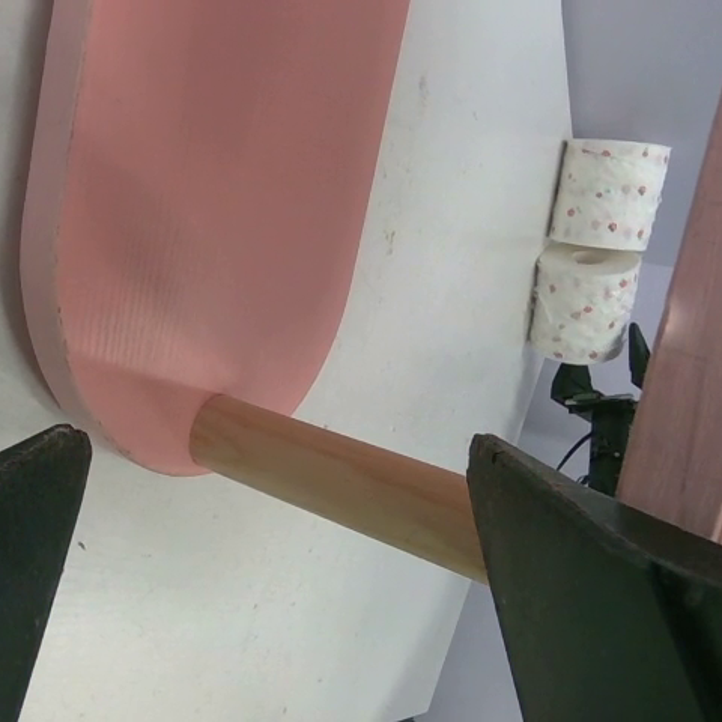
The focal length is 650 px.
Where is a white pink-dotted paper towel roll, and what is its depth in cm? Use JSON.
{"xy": [585, 277], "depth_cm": 74.5}
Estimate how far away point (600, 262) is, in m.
0.746
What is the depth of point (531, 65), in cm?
57.9
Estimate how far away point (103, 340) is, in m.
0.203
